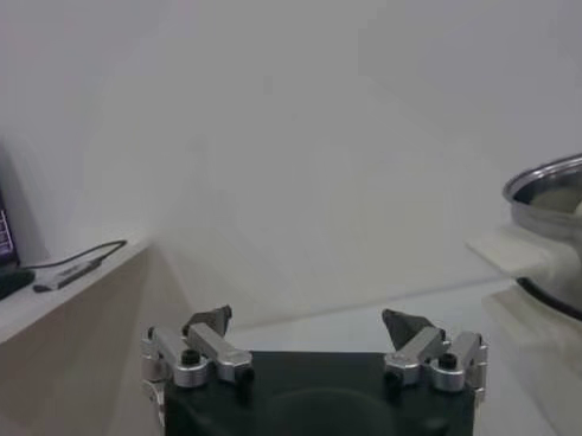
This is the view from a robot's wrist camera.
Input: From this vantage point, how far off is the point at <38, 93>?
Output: Roughly 658 mm
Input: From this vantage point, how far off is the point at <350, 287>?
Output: Roughly 670 mm
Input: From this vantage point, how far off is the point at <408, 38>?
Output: Roughly 586 mm
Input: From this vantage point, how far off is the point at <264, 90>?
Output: Roughly 621 mm
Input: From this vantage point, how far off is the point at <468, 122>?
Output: Roughly 600 mm
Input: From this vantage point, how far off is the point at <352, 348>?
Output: Roughly 555 mm
